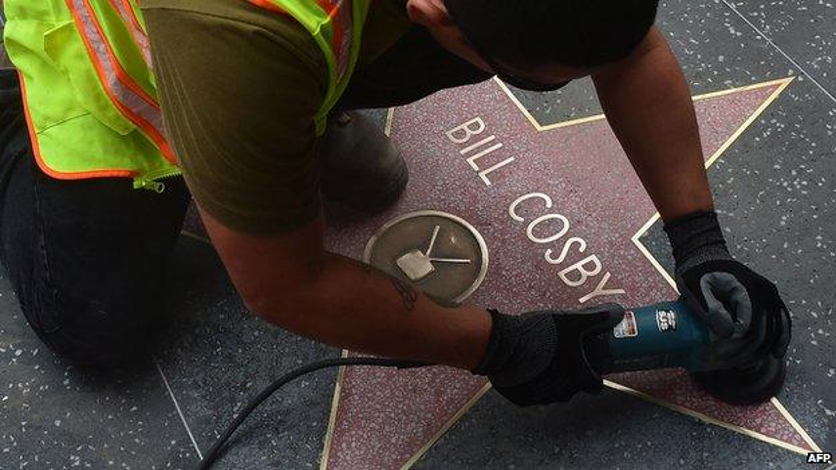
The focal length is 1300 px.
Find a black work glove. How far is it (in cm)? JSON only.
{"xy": [726, 293], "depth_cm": 169.6}
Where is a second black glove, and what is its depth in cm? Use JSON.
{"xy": [548, 354], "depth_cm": 167.4}
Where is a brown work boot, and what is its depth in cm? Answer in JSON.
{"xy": [361, 164], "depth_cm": 194.3}
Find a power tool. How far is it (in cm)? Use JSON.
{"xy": [689, 354], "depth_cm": 171.3}
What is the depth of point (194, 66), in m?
1.341
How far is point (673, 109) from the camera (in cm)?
174.4
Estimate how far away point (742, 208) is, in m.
1.968
